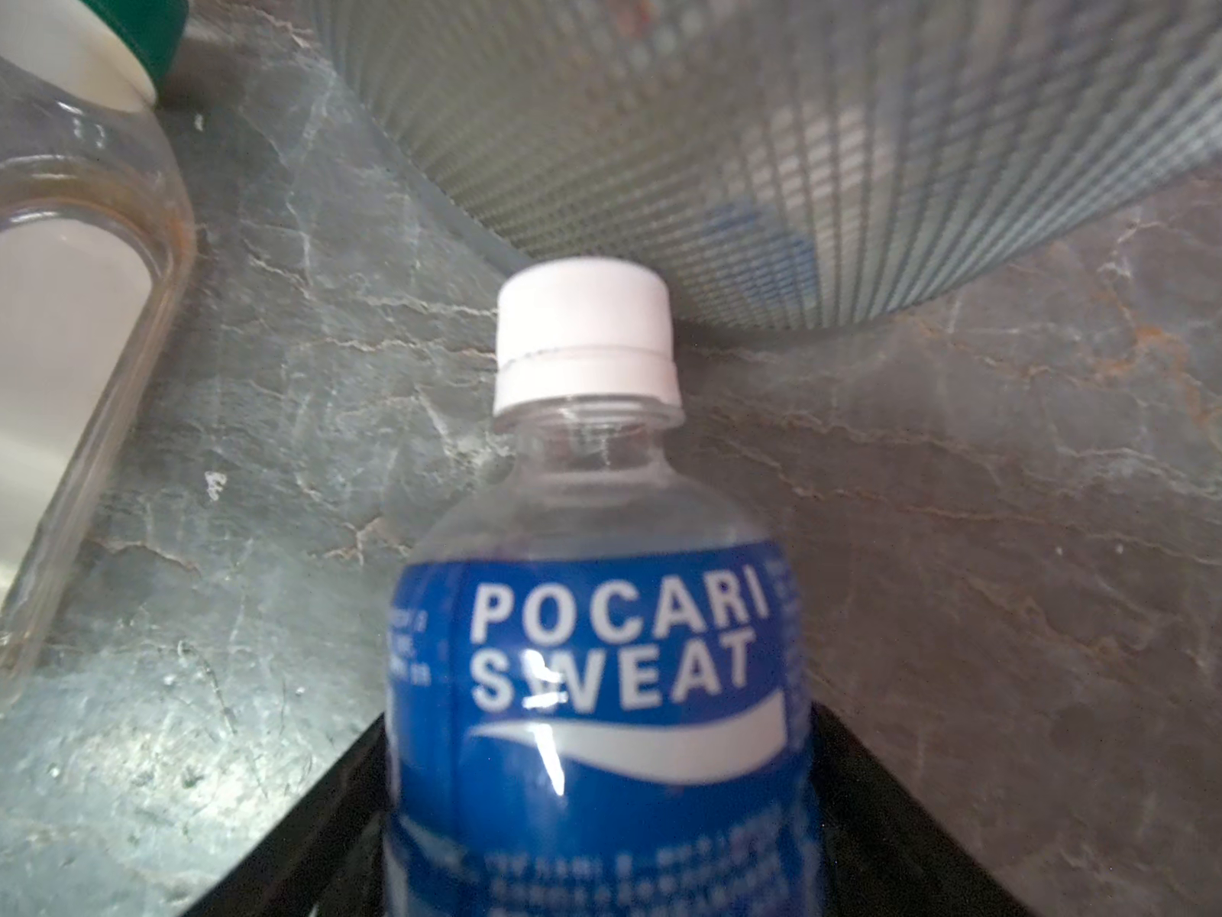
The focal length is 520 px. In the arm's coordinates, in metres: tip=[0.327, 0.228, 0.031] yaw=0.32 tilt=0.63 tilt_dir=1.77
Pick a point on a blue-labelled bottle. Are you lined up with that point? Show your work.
Blue-labelled bottle: at (602, 636)
Spot straight below the gripper: (582, 702)
Offset right in the picture ≈ -0.002 m
Offset up in the picture ≈ 0.024 m
Picture right, in the arm's axes = (cos(yaw), sin(yaw)) = (cos(0.32), sin(0.32)) = (0.949, 0.315)
Picture up, in the arm's axes = (-sin(yaw), cos(yaw)) = (-0.315, 0.949)
Move = offset right × picture right + offset up × picture up = -0.002 × (0.949, 0.315) + 0.024 × (-0.315, 0.949) = (-0.009, 0.022) m
Target = tip + move = (0.327, 0.228) + (-0.009, 0.022) = (0.318, 0.250) m
Distance to move = √((-0.009)² + 0.022²) = 0.024 m
Lined up (within 0.02 m)? 0.024 ≥ 0.02, so no
